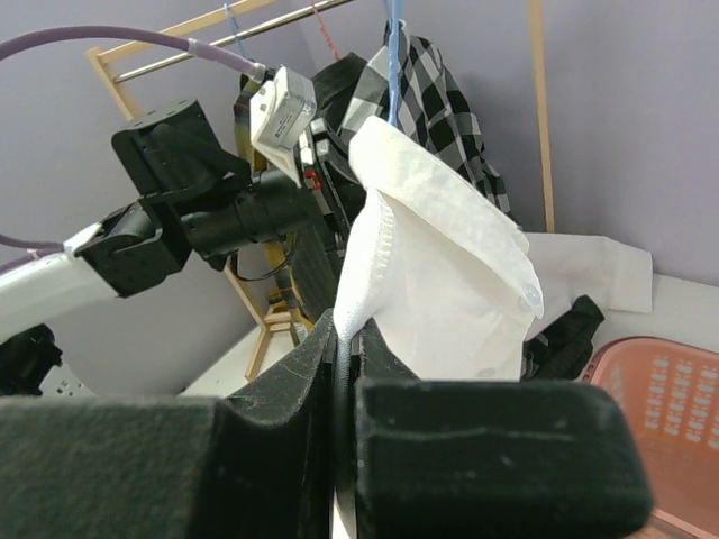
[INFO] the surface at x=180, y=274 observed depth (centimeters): 90.0
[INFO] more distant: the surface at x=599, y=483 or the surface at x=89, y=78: surface at x=89, y=78
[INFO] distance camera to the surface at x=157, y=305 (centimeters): 88.2
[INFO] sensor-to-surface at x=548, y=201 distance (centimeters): 69.6
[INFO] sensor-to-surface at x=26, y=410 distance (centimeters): 3.9
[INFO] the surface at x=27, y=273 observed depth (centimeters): 38.8
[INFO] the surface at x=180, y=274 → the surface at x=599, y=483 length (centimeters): 95.1
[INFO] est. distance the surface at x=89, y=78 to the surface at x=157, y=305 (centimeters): 42.4
